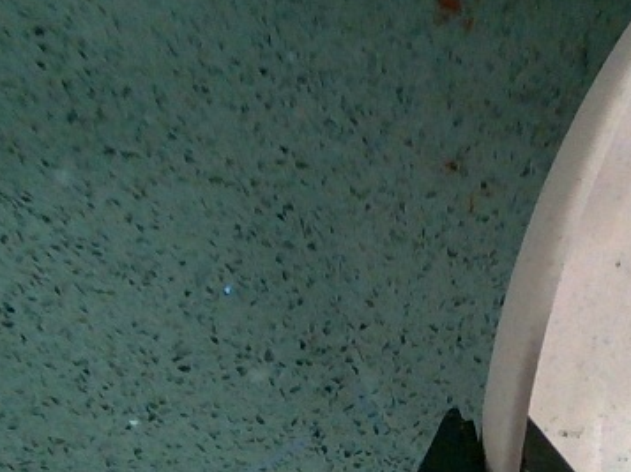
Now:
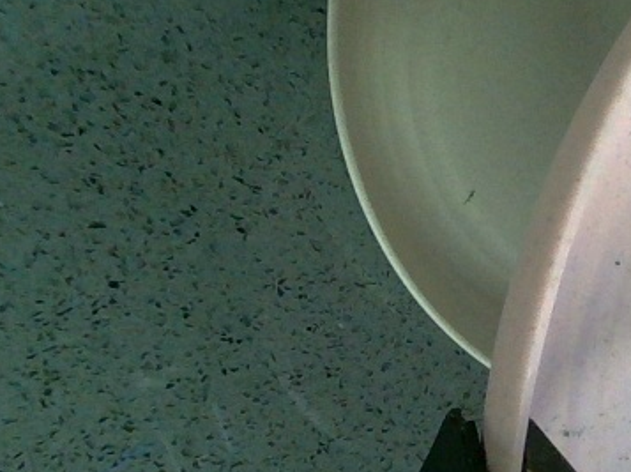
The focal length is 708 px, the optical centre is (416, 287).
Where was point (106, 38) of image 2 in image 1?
out of view
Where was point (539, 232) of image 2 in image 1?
moved
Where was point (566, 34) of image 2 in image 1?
out of view
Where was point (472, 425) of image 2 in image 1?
on the gripper
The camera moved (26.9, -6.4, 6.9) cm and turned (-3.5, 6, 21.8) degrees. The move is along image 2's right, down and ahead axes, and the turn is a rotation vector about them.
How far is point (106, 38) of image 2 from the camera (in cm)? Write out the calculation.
Same point in image 1: out of view, so can't triangulate
Depth by eye ≈ 18.9 cm
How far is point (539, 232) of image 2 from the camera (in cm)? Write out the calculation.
Same point in image 1: it moved, so can't triangulate
Depth by eye ≈ 8.4 cm
